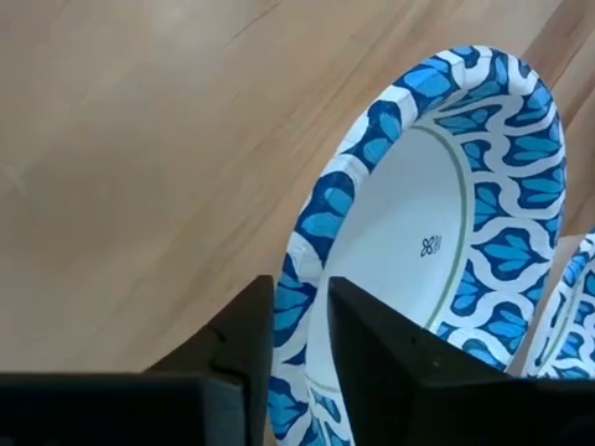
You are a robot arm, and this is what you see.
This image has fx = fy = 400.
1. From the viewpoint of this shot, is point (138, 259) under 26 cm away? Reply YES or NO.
YES
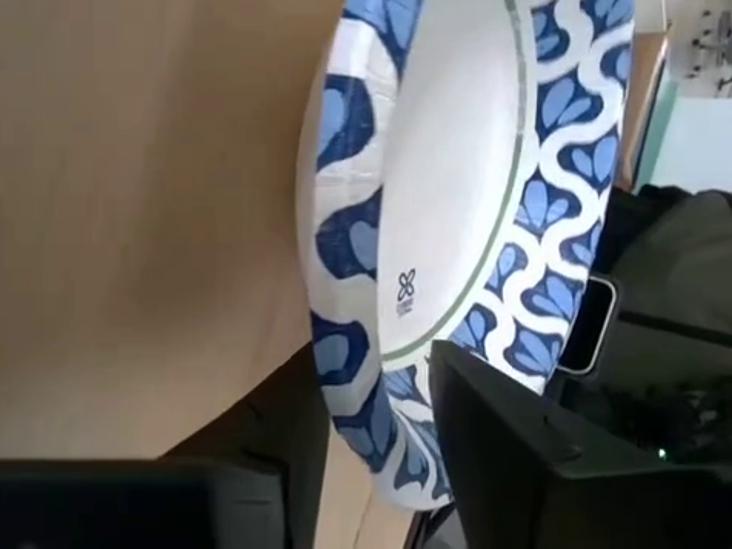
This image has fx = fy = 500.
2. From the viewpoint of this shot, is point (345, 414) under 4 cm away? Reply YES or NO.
NO
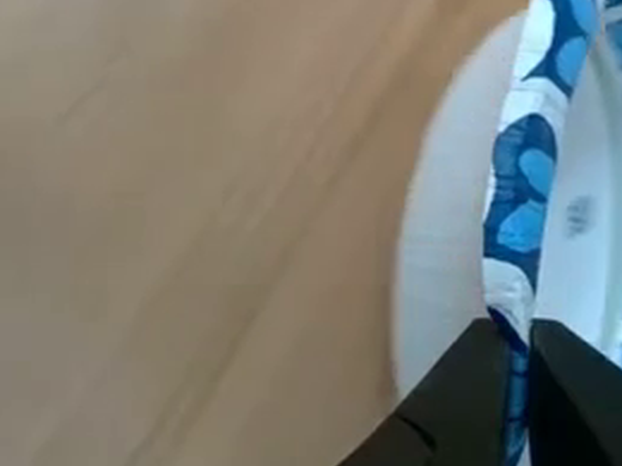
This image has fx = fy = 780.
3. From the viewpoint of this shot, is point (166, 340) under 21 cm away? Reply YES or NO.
YES
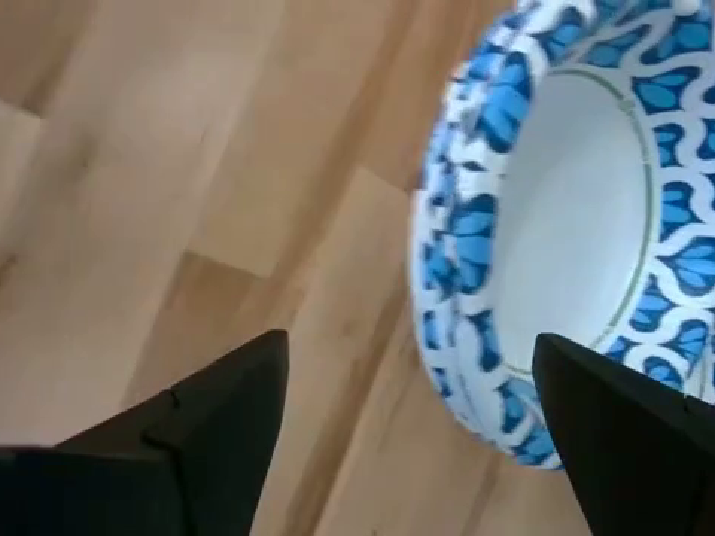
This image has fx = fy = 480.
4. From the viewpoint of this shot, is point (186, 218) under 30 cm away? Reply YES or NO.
YES
